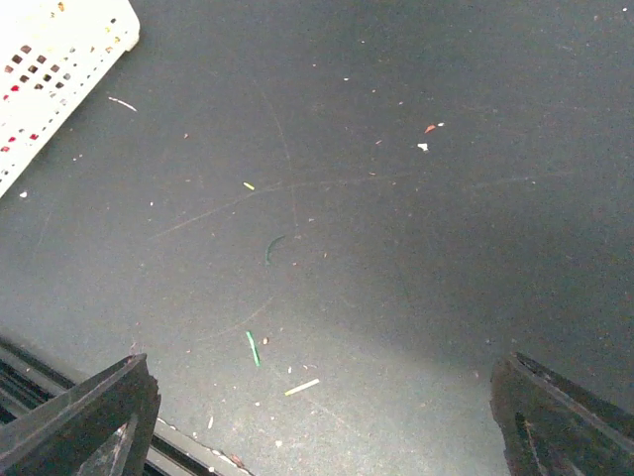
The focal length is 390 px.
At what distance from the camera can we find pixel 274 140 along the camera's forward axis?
0.939 ft

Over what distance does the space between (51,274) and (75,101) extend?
0.163 meters

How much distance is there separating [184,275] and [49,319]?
13.4cm

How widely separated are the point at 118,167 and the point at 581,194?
34.1 centimetres

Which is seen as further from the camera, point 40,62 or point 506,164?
point 40,62

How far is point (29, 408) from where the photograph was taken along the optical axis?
0.296 m

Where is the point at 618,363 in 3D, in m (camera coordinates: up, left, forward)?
(-0.060, -0.147, 0.184)

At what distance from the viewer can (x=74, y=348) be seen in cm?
29.8

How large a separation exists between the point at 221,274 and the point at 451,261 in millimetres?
152

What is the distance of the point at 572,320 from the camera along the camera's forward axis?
19.5 centimetres

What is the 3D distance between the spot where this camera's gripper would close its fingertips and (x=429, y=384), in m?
0.137

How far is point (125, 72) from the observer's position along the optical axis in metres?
0.365

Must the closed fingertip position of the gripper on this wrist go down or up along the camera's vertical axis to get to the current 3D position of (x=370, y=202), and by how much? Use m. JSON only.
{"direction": "up", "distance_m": 0.057}

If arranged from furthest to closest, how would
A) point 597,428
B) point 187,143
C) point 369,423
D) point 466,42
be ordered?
point 187,143, point 466,42, point 369,423, point 597,428

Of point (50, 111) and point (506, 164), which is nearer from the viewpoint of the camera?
point (506, 164)

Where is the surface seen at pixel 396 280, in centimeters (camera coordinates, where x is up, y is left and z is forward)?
(-2.4, -5.0, 23.0)

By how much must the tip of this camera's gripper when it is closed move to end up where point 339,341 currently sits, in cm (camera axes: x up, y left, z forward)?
(-2.8, -1.3, 13.6)

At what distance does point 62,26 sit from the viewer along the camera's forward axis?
311 mm

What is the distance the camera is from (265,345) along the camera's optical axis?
0.246 m

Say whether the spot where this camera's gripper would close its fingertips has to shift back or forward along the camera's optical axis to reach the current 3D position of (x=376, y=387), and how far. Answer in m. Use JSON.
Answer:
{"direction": "forward", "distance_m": 0.122}

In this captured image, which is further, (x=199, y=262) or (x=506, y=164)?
(x=199, y=262)

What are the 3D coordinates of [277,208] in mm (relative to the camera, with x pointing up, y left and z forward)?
(21, 24, 270)

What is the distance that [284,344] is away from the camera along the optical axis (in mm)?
243

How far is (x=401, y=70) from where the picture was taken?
0.267 meters

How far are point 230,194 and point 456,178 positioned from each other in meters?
0.157

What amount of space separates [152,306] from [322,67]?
21.8cm

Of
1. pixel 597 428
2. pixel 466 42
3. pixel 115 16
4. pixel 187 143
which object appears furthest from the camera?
pixel 115 16
